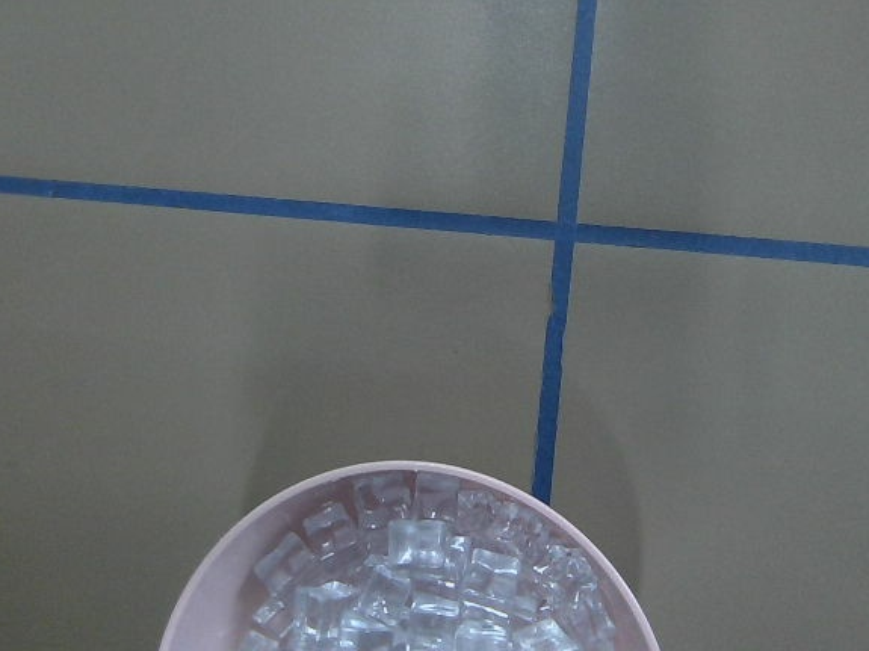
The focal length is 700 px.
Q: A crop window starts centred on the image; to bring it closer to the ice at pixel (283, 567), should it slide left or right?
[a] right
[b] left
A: b
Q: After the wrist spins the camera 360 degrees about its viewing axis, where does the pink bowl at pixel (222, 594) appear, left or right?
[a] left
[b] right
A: a
